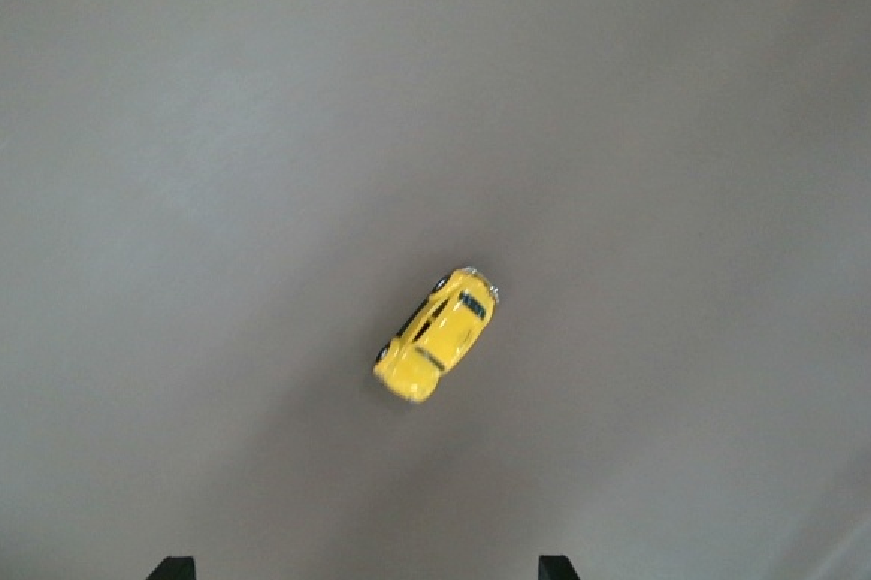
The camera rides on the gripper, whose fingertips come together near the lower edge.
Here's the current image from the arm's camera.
- My hand camera: how far up or down to the yellow beetle car from my aim?
(a) down by 6.1 cm
(b) up by 6.1 cm
- b
- Tell me whether the jaws would still fall short of the yellow beetle car once pushed 50 cm along their axis.
(a) No
(b) Yes
- a
- So is the yellow beetle car left of the fingers, or right of them?
(a) right
(b) left
- a
